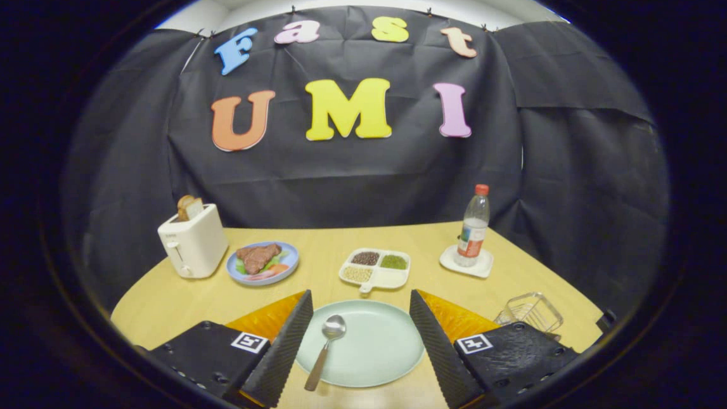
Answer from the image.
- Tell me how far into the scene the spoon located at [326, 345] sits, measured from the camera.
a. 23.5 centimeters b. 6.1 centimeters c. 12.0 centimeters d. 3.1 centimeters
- a. 23.5 centimeters
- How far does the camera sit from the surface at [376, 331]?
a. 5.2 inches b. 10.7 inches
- b. 10.7 inches
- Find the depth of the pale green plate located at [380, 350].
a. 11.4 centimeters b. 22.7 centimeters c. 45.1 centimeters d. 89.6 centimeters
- b. 22.7 centimeters
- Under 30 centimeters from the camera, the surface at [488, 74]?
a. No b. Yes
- a. No
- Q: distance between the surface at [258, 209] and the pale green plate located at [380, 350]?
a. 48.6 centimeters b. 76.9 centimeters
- b. 76.9 centimeters
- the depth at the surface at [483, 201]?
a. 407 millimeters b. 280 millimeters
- a. 407 millimeters
